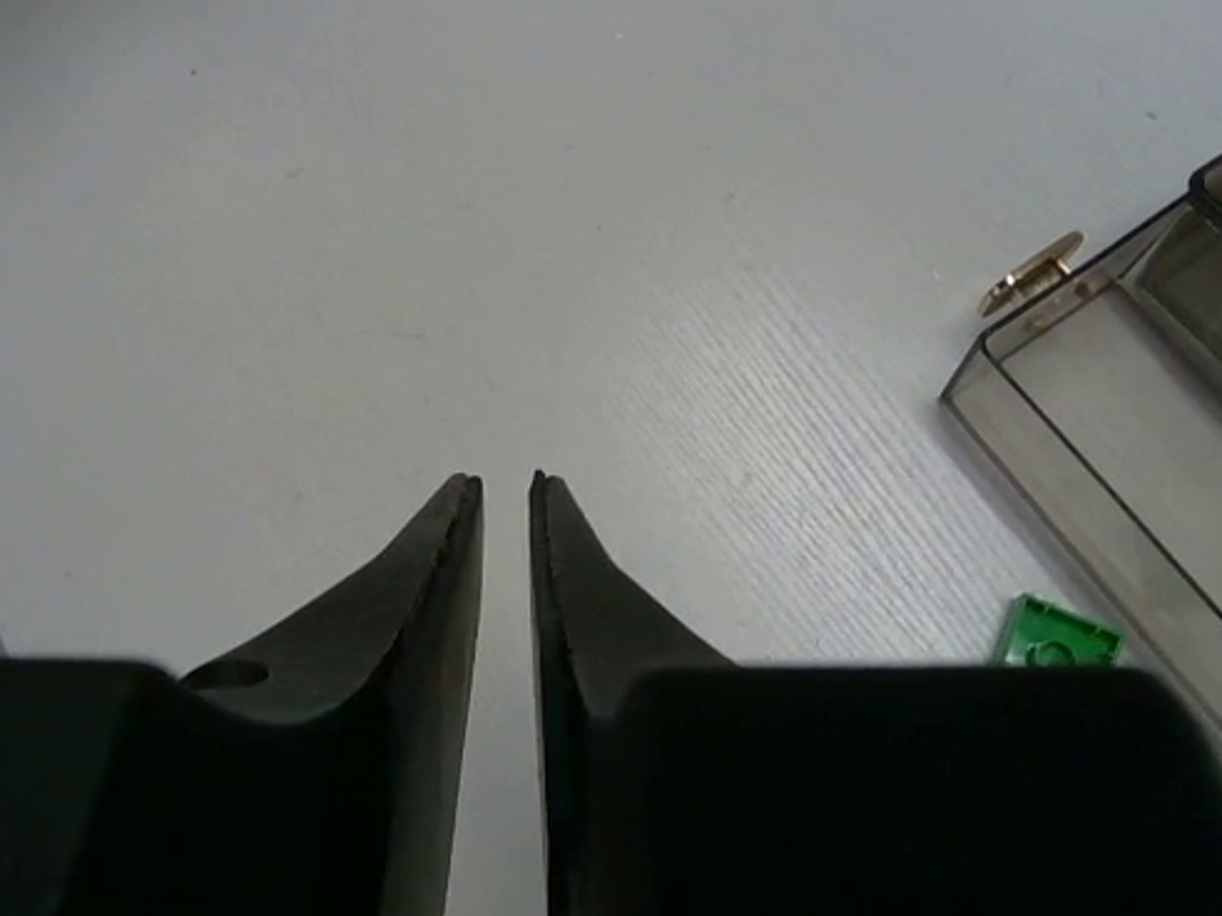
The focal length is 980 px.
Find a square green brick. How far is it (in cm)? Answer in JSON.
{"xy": [1046, 638], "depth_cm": 31.0}
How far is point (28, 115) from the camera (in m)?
0.468
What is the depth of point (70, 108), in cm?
46.4
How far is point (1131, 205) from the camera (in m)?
0.355
